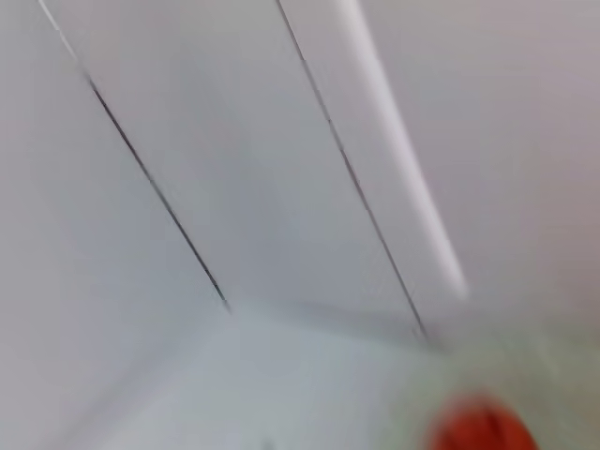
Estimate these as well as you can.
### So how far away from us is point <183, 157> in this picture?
approximately 75.5 cm

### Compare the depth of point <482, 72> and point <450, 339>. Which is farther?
point <450, 339>

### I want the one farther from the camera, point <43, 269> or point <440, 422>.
point <43, 269>

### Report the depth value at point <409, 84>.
approximately 45.3 cm

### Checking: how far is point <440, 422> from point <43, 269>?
approximately 58.1 cm

